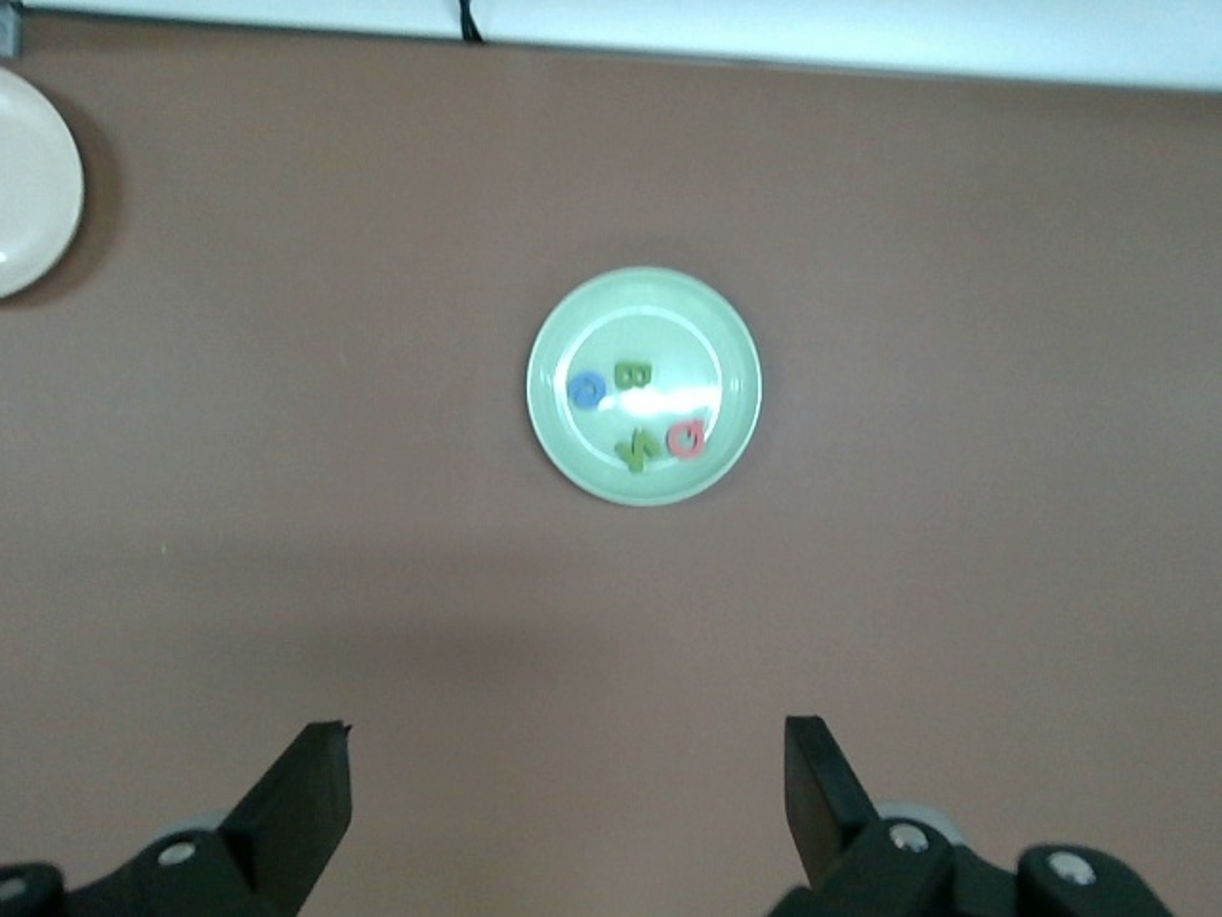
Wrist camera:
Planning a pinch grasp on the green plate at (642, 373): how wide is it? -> Probably around 19.7 cm.
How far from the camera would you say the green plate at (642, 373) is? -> Maybe 64.1 cm.
